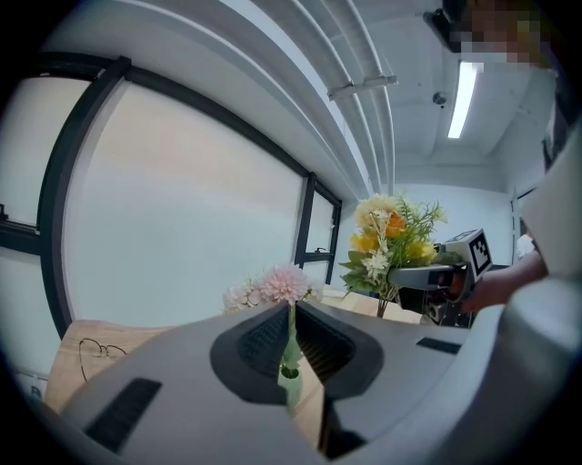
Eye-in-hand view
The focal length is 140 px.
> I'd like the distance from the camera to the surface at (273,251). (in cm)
approximately 118.9 centimeters
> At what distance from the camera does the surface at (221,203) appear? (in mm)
approximately 802 millimeters
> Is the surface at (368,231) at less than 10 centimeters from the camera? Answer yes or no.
no
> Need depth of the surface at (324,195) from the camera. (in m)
approximately 1.694 meters
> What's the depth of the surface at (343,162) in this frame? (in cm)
approximately 143.1 centimeters
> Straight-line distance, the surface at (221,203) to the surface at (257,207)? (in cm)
approximately 29.0 centimeters
